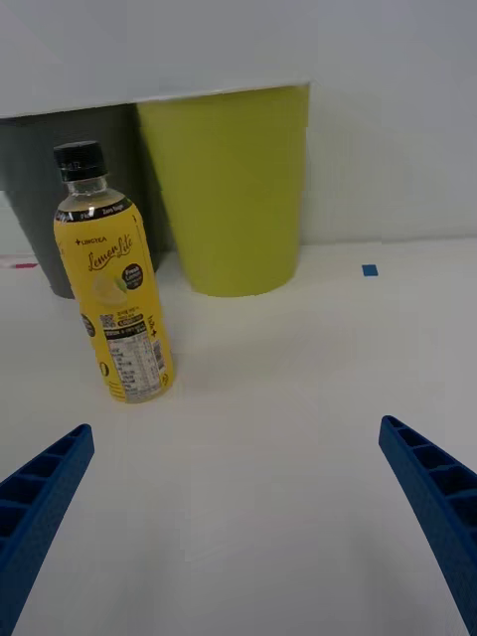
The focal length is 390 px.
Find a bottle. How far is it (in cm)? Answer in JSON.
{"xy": [103, 245], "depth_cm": 26.7}
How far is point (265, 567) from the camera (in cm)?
21.4
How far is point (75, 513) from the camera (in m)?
0.254
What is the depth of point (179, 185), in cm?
43.2
